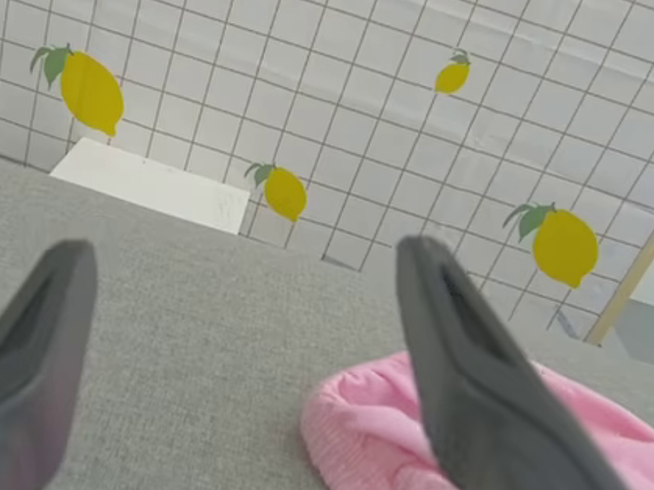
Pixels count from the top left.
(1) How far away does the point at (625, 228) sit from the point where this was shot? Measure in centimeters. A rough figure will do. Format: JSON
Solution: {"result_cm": 93}
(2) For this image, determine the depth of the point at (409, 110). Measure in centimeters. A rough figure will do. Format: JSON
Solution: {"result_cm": 87}
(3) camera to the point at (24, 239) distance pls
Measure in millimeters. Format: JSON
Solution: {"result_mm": 340}
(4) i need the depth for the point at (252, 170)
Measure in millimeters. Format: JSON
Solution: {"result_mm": 908}
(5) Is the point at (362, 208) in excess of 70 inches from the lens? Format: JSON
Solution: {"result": false}
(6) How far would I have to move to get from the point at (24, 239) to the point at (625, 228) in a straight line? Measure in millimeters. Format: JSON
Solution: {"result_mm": 757}
